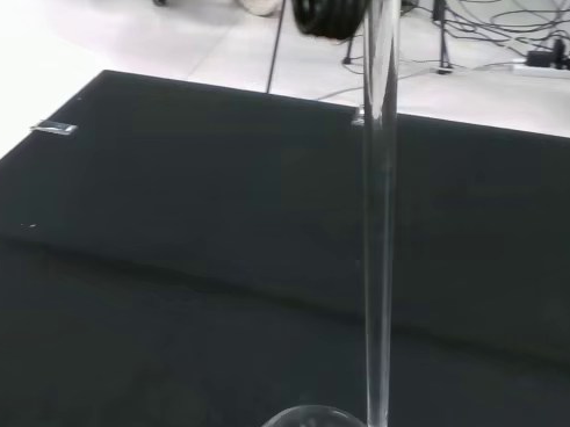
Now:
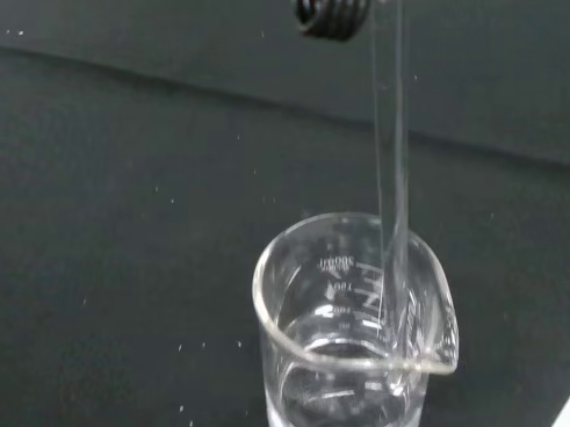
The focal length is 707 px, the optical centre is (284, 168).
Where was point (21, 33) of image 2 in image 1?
[32, 225]
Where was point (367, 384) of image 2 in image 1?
out of view
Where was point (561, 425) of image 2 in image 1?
out of view
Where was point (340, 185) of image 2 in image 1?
[303, 359]
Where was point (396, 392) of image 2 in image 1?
out of view
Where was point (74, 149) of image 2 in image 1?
[85, 333]
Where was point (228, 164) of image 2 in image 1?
[212, 343]
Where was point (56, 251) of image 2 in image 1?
[76, 426]
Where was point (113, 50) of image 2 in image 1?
[111, 240]
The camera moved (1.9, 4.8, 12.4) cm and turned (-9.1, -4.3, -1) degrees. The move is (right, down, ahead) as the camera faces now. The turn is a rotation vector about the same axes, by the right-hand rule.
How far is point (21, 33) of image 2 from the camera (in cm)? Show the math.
Match in image 1: (32, 225)
Lens distortion: small
Corrected for the turn = (32, 225) rotated by (9.1, 4.3, 1) degrees = (90, 109)
Disparity in y = 109 − 33 = 76 px
Pixels from centre = 109 − 168 = -59 px
Depth = (focal length × move down − pixels from centre × move ahead) ÷ disparity = (707 × 4.8 − (-59) × 12.4) ÷ 76 = (3393.6 − (-731.6)) ÷ 76 = 4125.2 ÷ 76 = 54.3 cm
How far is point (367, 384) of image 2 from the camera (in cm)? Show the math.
Match in image 1: out of view, so can't triangulate
Depth by eye ≈ 24.6 cm
